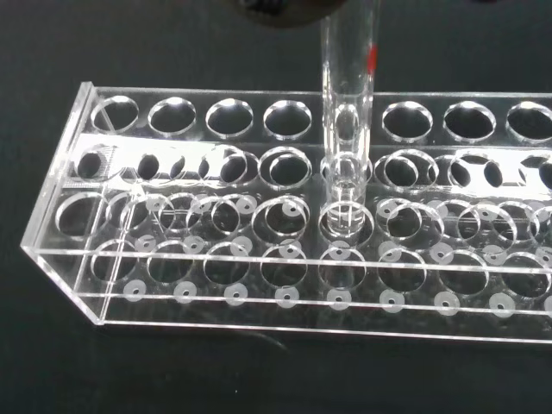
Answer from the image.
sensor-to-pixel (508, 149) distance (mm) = 206
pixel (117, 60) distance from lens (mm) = 344
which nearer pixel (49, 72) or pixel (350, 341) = pixel (350, 341)
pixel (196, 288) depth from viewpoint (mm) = 238
